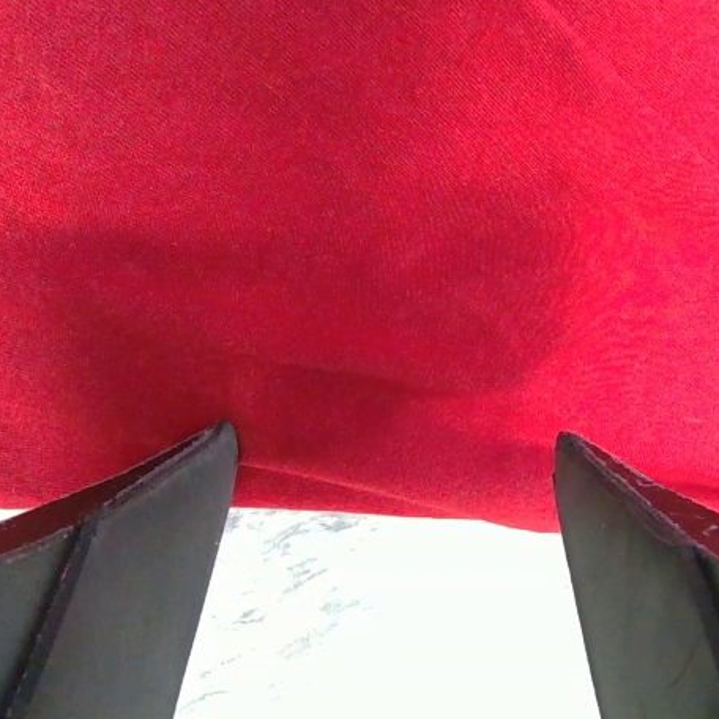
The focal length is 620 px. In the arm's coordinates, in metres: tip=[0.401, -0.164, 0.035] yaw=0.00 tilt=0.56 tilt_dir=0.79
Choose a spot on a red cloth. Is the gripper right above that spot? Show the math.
Red cloth: at (410, 232)
Where the gripper would land: (365, 403)
Error right in the picture ≈ 0.012 m
Error up in the picture ≈ 0.046 m
Picture right, in the arm's axes = (cos(yaw), sin(yaw)) = (cos(0.00), sin(0.00)) = (1.000, 0.000)
Picture up, in the arm's axes = (-sin(yaw), cos(yaw)) = (0.000, 1.000)
Move = error right * picture right + error up * picture up = 0.012 * (1.000, 0.000) + 0.046 * (0.000, 1.000) = (0.012, 0.046) m
Target = tip + move = (0.401, -0.164) + (0.012, 0.046) = (0.413, -0.118) m
Length of the move = sqrt(0.012^2 + 0.046^2) = 0.048 m
Lined up (within 0.02 m)? 0.048 >= 0.02, so no
